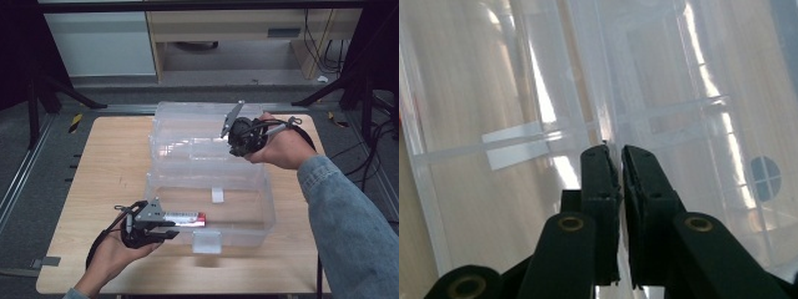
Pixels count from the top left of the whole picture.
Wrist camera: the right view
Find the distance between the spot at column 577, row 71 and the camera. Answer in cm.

30.4

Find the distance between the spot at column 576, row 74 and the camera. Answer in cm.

30.3

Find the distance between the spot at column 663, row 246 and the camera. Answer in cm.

8.1

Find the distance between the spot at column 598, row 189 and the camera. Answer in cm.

8.4

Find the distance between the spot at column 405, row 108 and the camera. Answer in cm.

25.1

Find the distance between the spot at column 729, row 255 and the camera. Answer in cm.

6.2

